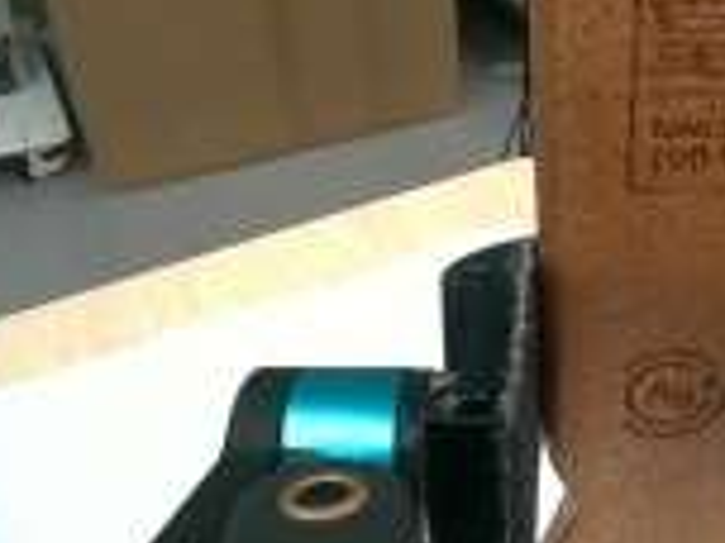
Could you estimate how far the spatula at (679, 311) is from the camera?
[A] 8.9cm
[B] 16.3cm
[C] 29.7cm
A

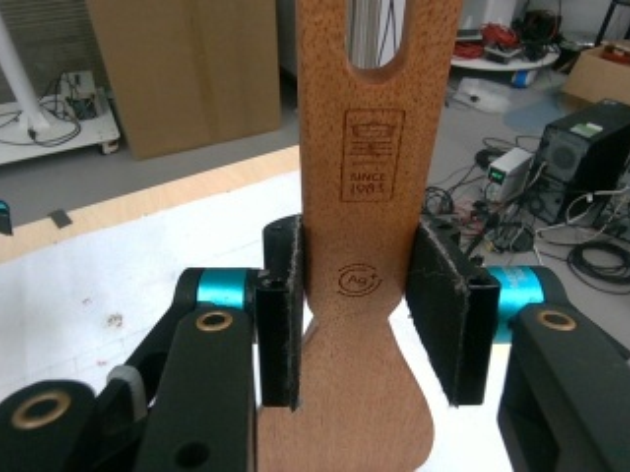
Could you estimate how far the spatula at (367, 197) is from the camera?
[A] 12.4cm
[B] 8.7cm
B

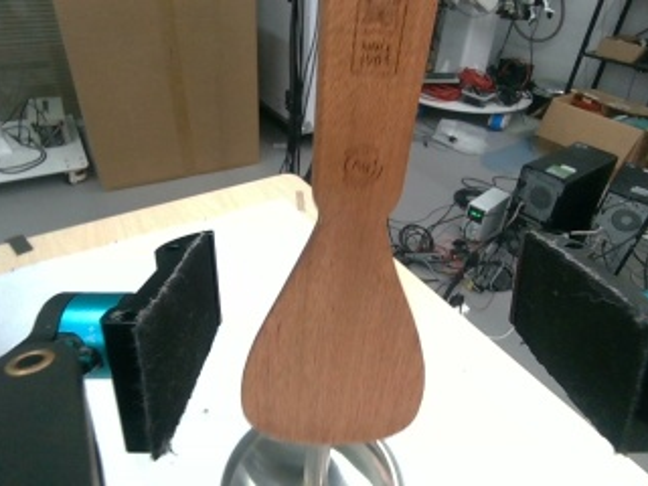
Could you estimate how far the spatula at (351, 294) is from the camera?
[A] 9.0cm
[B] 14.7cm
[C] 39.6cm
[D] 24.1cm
B

